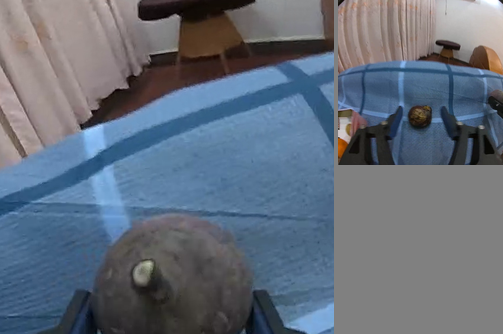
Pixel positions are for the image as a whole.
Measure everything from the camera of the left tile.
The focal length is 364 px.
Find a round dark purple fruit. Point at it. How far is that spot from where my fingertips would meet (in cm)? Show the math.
Where the fingertips would meet: pixel (170, 308), depth ≈ 12.9 cm
Round dark purple fruit: pixel (174, 295), depth ≈ 9.1 cm
Ahead = object depth − fingertip depth = 9.1 − 12.9 = -3.8 cm
Right of the fingertips ≈ 0.0 cm
Down from the fingertips ≈ -1.5 cm
Distance = √(ahead² + right² + down²) = √((-3.8)² + 0.0² + (-1.5)²) = 4.1 cm
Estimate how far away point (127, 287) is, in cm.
9.6
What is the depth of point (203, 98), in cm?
17.1
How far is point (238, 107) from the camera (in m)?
0.162
